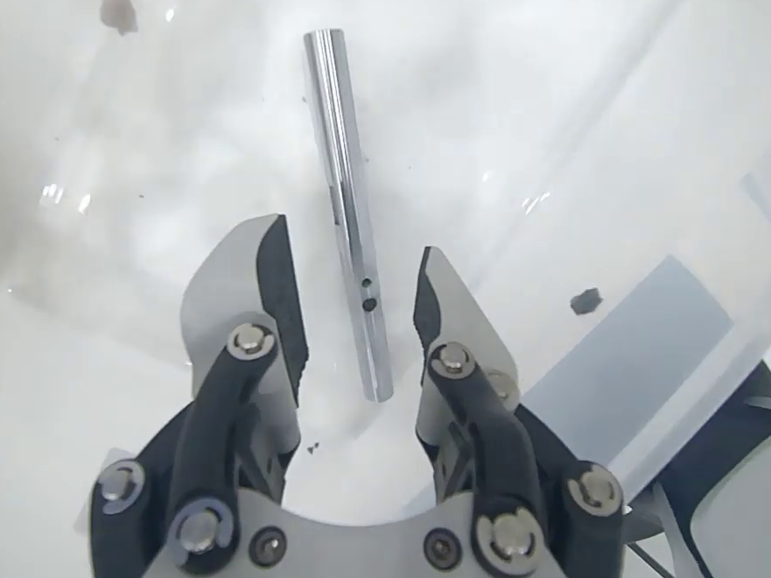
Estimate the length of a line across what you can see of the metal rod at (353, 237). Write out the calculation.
Physical size ≈ 16.7 cm
Edge pixels: (320, 30), (380, 401)
Size in the image = √((380 - 320)² + (401 - 30)²) = 376 px
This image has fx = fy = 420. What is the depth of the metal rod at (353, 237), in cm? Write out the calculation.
Depth = focal length × physical size / size in the image = 420 × 16.7 / 376 = 18.7 cm
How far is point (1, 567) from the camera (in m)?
0.232
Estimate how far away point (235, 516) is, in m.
0.061
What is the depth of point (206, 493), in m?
0.065
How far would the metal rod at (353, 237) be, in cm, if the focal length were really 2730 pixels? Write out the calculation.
Depth = focal length × physical size / size in the image = 2730 × 16.7 / 376 = 121.3 cm
